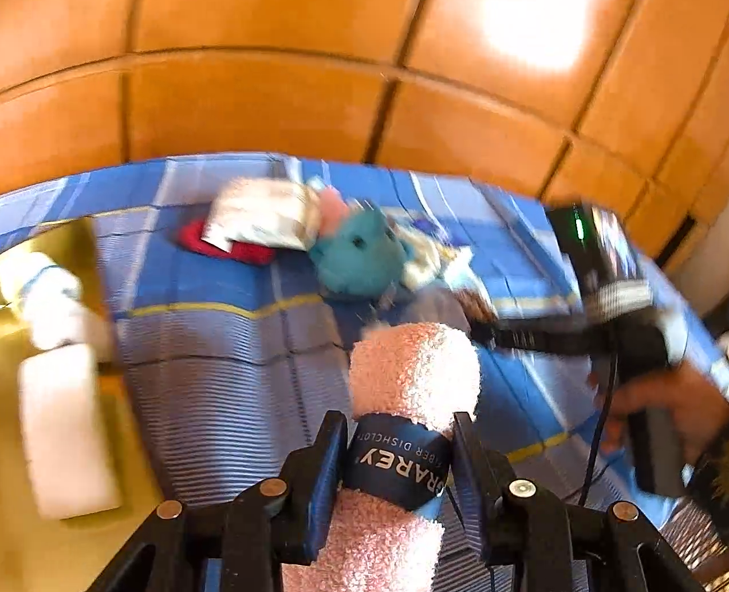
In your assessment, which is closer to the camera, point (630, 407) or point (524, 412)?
point (630, 407)

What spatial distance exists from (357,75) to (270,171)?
18.6 centimetres

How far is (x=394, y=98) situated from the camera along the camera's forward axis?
18.51 inches

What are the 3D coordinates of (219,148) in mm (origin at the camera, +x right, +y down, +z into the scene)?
(-214, -218, 453)

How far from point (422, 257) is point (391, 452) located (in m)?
0.250

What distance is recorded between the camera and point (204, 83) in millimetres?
378

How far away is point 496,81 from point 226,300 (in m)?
0.521

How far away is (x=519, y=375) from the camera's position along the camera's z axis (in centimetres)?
28.6

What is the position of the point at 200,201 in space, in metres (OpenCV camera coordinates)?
(-0.185, -0.109, 0.358)

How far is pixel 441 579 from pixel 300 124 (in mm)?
541

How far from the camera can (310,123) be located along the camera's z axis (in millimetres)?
469

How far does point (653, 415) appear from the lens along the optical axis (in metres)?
0.160

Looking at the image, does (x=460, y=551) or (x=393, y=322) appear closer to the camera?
(x=460, y=551)

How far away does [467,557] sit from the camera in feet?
0.552

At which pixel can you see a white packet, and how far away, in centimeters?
[261,214], 28.5 centimeters

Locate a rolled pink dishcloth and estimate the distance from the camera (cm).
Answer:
(410,381), 13.2 cm

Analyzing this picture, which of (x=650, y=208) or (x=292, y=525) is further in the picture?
(x=650, y=208)

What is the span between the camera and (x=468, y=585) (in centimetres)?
15.4

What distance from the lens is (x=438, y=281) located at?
35.6 cm
